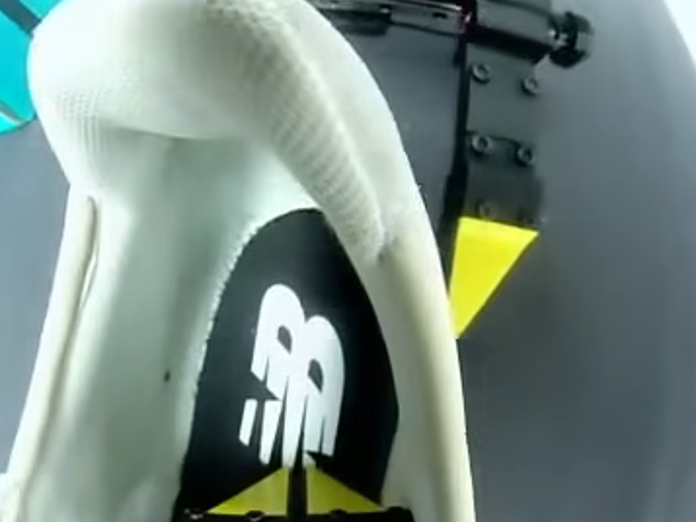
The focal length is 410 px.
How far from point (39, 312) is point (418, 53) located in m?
0.210

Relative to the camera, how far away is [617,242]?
135 millimetres

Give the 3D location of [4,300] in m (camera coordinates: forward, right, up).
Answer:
(0.159, -0.177, -0.014)

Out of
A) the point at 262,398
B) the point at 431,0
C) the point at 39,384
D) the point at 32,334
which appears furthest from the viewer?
the point at 32,334

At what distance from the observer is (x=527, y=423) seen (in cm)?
12.2

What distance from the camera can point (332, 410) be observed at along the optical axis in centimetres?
11.6

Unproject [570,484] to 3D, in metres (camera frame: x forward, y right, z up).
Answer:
(0.114, 0.081, -0.074)

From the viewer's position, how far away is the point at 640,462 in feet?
0.368

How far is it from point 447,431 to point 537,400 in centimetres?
7.6

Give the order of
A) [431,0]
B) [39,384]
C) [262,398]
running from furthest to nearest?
[262,398] > [431,0] > [39,384]

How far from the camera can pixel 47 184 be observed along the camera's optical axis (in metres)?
0.173

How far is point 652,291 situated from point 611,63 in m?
0.114

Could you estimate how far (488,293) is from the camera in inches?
3.81

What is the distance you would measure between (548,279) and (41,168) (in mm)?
248

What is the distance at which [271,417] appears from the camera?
11.6 cm

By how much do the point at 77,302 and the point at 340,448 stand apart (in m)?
0.085

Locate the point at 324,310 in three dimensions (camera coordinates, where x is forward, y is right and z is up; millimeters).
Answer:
(122, -7, -15)

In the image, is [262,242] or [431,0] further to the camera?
[262,242]

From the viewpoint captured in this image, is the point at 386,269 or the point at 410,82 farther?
the point at 410,82

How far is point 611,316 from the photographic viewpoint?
5.05 inches

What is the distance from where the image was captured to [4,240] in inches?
6.65
